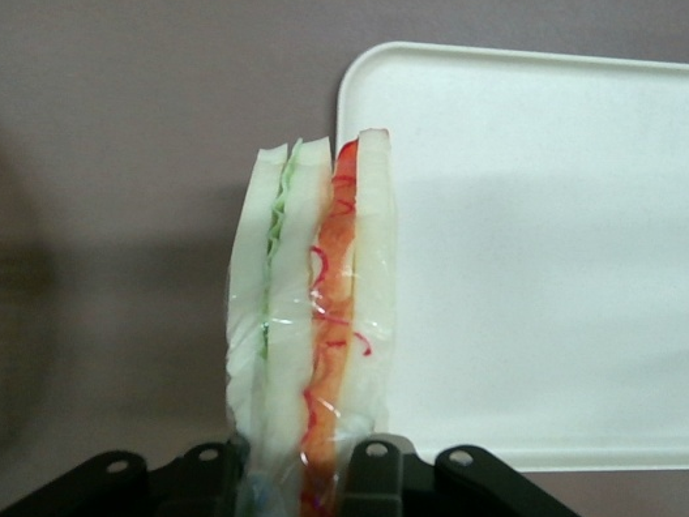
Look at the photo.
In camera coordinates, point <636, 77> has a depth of 294 mm.
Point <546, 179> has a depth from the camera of 306 mm.
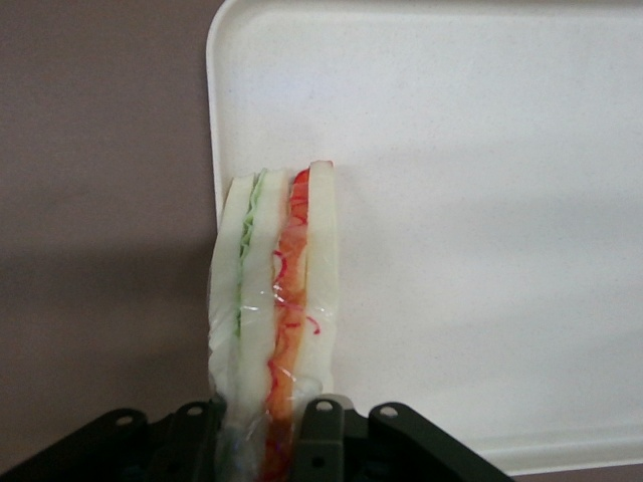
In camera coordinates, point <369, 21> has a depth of 190 mm.
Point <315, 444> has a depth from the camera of 90 mm.
